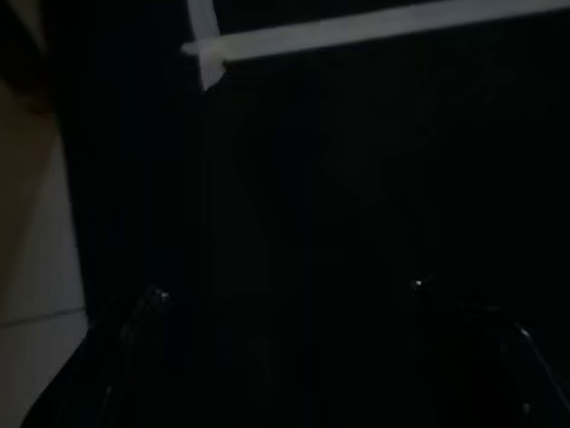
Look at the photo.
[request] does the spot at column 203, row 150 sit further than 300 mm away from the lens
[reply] yes
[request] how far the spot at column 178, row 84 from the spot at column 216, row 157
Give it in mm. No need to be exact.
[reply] 108
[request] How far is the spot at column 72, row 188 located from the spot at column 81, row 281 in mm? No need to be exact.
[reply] 114
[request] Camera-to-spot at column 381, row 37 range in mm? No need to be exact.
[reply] 754
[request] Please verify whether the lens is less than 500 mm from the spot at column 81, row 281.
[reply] no
